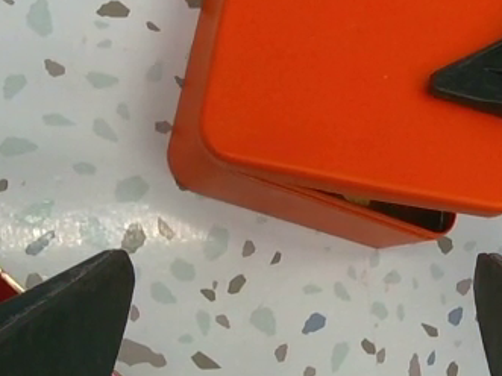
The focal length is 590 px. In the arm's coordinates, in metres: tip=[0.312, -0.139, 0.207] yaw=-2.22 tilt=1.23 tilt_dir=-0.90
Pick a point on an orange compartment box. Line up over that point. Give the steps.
Orange compartment box: at (310, 123)
Where the gripper would land: (87, 309)
Error right in the image ≈ 0.078 m
Error up in the image ≈ 0.093 m
Image right, in the arm's axes = (cos(yaw), sin(yaw)) = (cos(-2.22), sin(-2.22)) = (-0.605, -0.797)
Image up, in the arm's axes = (-sin(yaw), cos(yaw)) = (0.797, -0.605)
Move = error right × image right + error up × image up = 0.078 × (-0.605, -0.797) + 0.093 × (0.797, -0.605) = (0.027, -0.118) m
New position = tip + move = (0.312, -0.139) + (0.027, -0.118) = (0.339, -0.257) m
Distance to move = √(0.027² + (-0.118)²) = 0.121 m
Already lined up (within 0.02 m)? 0.121 ≥ 0.02, so no
